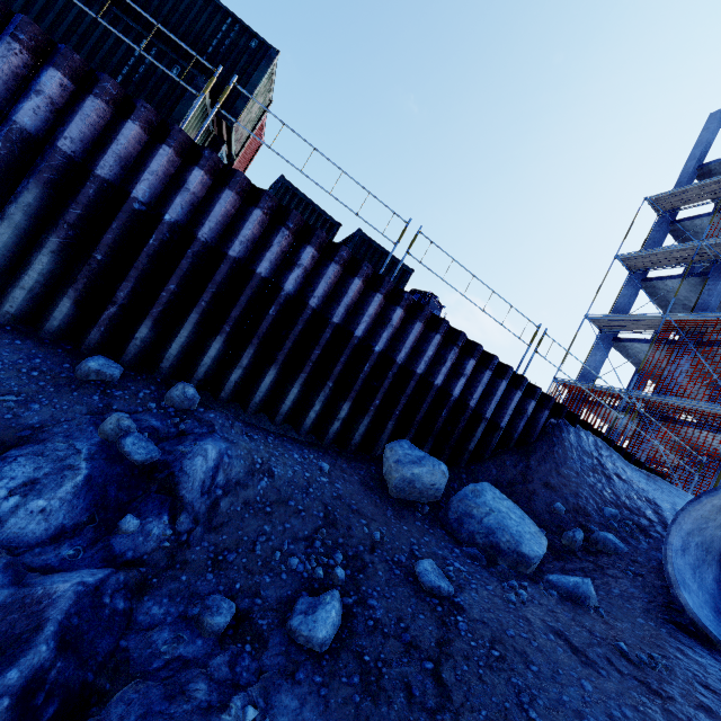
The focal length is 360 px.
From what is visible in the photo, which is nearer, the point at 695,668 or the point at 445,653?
the point at 445,653

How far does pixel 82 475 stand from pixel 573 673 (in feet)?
16.2

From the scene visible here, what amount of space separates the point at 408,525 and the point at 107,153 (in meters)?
6.80

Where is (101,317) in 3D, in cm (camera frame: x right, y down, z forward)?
(-378, -63, 527)

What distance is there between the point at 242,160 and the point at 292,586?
1503 cm

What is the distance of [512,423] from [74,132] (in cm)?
930

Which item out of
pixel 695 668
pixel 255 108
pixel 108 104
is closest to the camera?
pixel 695 668

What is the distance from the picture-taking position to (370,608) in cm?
355

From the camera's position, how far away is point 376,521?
501 centimetres

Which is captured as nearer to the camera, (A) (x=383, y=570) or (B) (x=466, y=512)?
(A) (x=383, y=570)

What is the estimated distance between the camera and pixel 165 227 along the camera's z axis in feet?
17.8

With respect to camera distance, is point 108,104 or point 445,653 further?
point 108,104

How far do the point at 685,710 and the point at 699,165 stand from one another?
97.3 feet

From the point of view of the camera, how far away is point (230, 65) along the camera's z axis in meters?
9.94

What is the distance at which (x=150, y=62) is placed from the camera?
26.9ft

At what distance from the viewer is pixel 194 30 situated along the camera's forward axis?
9578 millimetres

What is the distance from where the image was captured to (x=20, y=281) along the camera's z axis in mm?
4926

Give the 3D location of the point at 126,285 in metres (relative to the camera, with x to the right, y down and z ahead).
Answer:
(-3.46, -1.11, 5.34)

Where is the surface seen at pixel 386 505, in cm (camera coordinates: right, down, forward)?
(40, 221, 551)

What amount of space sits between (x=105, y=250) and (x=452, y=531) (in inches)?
260

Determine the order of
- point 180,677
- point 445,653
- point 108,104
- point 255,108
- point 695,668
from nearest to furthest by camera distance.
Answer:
point 180,677, point 445,653, point 695,668, point 108,104, point 255,108

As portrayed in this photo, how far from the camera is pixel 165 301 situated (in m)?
5.53

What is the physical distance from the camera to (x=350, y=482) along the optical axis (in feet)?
18.8
